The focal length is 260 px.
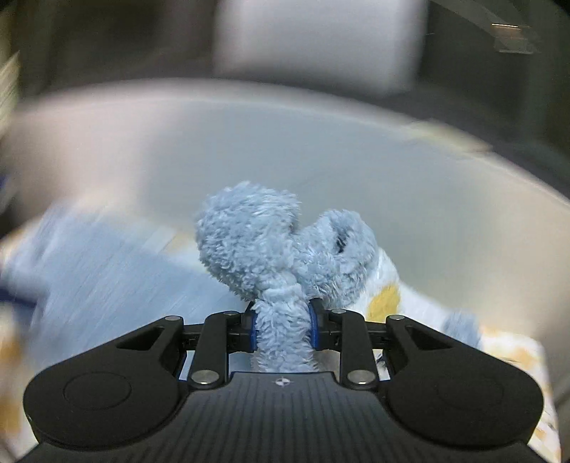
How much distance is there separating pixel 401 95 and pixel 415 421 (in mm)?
414

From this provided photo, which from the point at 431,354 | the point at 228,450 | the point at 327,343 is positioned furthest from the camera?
the point at 327,343

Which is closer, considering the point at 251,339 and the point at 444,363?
the point at 444,363

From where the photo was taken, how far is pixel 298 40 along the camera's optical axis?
337mm

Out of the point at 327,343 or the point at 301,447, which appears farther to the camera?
the point at 327,343

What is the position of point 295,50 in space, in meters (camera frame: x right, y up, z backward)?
(0.034, 0.317, -0.347)

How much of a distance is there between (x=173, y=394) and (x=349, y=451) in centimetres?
3.9

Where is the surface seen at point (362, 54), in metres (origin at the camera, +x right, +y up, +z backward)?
(0.140, 0.295, -0.318)

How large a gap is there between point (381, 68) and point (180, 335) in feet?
1.426

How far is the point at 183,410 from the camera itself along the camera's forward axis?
1.69 inches

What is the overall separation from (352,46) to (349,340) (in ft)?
1.414

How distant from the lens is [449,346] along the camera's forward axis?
0.208 ft

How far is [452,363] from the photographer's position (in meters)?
0.052

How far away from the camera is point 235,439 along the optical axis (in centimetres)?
3.7

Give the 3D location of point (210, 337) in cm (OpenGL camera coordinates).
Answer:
(-2.1, -3.1, -7.7)

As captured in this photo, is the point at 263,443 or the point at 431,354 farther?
the point at 431,354

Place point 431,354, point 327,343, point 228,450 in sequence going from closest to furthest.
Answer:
point 228,450 → point 431,354 → point 327,343

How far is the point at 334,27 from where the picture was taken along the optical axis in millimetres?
308

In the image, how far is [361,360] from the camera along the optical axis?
0.062m

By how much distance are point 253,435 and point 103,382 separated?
3.8 centimetres

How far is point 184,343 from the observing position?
0.280 feet

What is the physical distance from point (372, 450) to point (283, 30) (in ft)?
1.632

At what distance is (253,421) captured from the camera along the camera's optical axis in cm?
4.2
